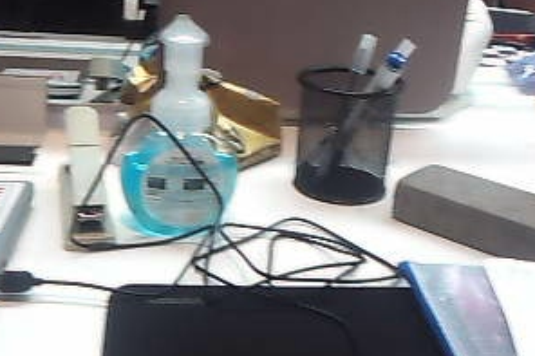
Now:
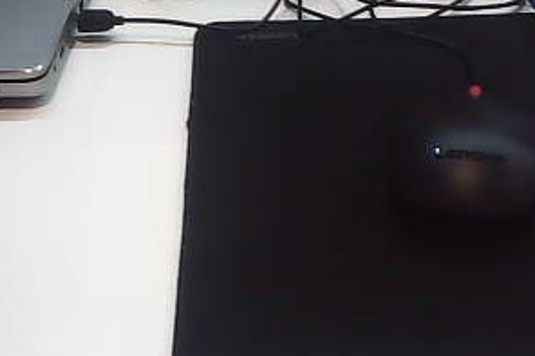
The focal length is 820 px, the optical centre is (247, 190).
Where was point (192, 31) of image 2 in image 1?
[106, 294]
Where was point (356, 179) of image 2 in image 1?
out of view
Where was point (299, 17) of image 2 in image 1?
[205, 282]
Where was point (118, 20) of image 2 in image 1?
[36, 282]
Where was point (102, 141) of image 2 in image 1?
out of view
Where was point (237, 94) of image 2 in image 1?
out of view
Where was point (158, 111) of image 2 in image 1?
out of view
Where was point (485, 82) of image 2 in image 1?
out of view
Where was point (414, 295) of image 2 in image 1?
out of view
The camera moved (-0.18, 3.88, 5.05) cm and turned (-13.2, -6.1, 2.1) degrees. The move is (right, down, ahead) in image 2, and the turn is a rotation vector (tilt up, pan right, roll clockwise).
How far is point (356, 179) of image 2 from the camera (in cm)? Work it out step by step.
Same point in image 1: out of view, so can't triangulate
Depth by eye ≈ 35.5 cm
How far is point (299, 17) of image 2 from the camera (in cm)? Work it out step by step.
Same point in image 1: (205, 282)
Lens distortion: small
With the camera's turn undone = (205, 282) rotated by (13.2, 6.1, -2.1) degrees = (293, 92)
Disparity in y = 92 - 17 = 75 px
Pixels from centre = 92 - 190 = -98 px
Depth = (focal length · move down - pixels from centre · move ahead) / disparity = (820 · 3.88 - (-98) · 5.05) / 75 = (3181.6 - (-494.9)) / 75 = 3676.5 / 75 = 49.0 cm
